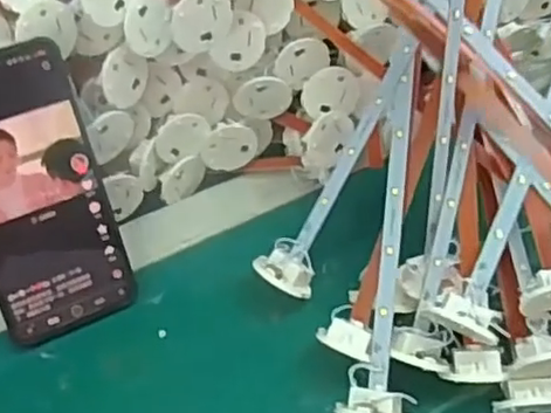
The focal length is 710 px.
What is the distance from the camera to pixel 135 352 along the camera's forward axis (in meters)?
0.412

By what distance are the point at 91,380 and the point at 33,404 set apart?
33 millimetres

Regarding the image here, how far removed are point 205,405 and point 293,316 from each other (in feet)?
0.254

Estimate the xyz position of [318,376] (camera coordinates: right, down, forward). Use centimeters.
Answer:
(2.4, 9.7, 41.6)

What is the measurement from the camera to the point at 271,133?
20.12 inches

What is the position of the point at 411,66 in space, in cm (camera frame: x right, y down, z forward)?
(7.7, -8.1, 40.9)

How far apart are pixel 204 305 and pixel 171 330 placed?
0.026 metres

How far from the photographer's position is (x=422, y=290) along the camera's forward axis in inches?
15.82

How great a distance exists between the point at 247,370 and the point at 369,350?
0.073 m

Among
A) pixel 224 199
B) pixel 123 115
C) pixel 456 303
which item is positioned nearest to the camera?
pixel 456 303

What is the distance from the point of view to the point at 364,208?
0.463 meters

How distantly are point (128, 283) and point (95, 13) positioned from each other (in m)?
0.160

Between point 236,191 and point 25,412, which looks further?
point 236,191

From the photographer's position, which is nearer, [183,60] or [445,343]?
[445,343]

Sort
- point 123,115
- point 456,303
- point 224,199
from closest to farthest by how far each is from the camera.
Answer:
point 456,303 < point 123,115 < point 224,199

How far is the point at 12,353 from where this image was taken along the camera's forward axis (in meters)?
0.402

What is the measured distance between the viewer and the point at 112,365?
40.6 centimetres

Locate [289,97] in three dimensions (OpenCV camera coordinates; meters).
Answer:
(0.009, -0.074, 0.481)

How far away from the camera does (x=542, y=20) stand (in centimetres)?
56.2

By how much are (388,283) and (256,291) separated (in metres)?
0.091

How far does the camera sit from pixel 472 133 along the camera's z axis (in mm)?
406

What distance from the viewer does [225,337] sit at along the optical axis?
42.7 centimetres

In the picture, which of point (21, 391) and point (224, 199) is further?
point (224, 199)
